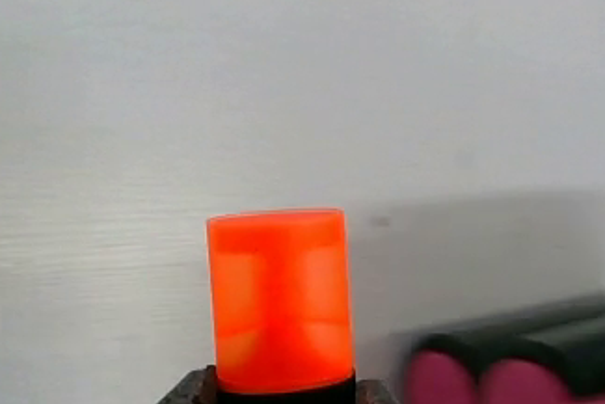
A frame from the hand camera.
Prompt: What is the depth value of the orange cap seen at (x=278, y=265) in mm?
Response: around 129 millimetres

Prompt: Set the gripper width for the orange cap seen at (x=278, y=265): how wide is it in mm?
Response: around 25 millimetres

